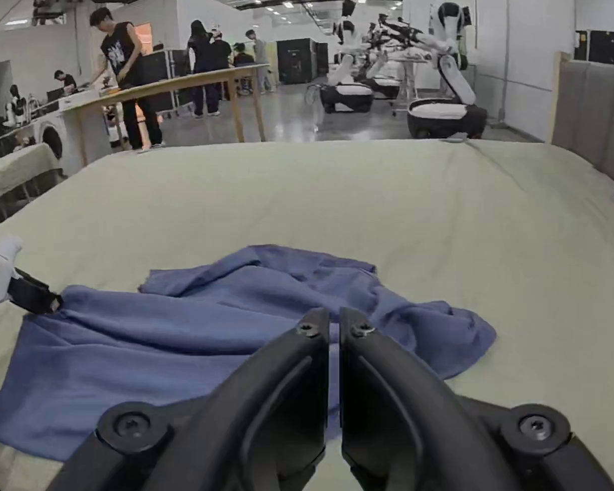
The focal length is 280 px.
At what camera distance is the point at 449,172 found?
64.3 centimetres

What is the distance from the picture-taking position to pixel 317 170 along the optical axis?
72.4 cm

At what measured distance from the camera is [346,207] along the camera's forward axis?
55.3 centimetres

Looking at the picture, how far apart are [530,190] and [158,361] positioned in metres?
0.77

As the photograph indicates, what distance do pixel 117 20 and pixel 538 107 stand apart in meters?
8.79

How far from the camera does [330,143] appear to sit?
92.9 cm

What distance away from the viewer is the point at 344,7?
2672mm

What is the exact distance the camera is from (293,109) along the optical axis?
12.899 ft

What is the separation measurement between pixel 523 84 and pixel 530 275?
290.9 centimetres

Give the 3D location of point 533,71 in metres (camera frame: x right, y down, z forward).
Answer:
(2.139, -1.552, 1.729)

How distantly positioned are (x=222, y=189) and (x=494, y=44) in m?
3.48

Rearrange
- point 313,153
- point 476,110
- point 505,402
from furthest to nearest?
point 476,110 → point 313,153 → point 505,402

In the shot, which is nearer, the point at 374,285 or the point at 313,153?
the point at 374,285

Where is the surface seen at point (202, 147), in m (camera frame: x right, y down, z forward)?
(-0.418, -0.370, 1.025)

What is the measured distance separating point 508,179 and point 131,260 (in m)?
0.85

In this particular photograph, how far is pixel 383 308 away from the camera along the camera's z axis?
0.31 metres

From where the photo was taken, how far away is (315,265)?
403mm

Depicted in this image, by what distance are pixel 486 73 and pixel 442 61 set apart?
55.11 inches

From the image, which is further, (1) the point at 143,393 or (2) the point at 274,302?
(2) the point at 274,302

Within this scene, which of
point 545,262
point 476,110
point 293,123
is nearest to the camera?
point 545,262

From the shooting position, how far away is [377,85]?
3.84m

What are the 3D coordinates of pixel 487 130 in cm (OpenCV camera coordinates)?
(188.4, -114.4, 237.8)

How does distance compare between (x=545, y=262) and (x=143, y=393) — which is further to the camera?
(x=545, y=262)
